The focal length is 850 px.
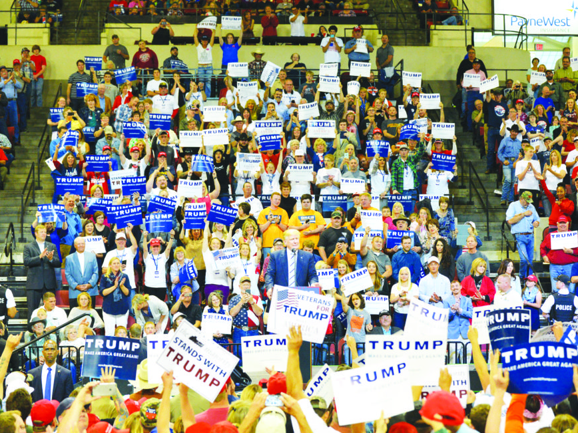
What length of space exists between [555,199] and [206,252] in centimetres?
719

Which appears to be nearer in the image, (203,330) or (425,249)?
(203,330)

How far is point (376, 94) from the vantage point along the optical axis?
2014 centimetres

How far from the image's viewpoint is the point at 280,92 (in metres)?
19.0

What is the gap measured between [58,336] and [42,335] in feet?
1.61

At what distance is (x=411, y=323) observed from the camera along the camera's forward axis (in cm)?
714

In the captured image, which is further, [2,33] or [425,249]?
[2,33]

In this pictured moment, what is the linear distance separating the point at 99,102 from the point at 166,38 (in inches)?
211

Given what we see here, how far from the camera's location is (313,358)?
12.3 meters

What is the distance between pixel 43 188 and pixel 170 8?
8863 mm

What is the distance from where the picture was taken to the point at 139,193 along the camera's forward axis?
1540cm

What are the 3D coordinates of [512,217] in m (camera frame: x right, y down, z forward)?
(4.06, 0.02, 15.36)

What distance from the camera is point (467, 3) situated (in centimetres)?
2681

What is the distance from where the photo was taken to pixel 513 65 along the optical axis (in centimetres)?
2428

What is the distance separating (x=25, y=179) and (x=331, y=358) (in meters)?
10.1

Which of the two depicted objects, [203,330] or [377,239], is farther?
[377,239]

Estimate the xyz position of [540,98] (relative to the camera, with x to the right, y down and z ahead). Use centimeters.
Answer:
(586, -275, 1969)

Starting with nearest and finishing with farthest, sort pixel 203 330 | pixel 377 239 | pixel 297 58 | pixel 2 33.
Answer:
pixel 203 330 → pixel 377 239 → pixel 297 58 → pixel 2 33

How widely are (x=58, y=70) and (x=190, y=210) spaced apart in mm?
11320

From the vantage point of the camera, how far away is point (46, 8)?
83.7ft

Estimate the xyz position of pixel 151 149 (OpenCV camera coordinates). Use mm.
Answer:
(-2752, -1333, 17033)

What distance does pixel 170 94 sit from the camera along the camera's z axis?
20.2 meters

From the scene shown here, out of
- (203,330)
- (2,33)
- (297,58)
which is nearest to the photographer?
(203,330)
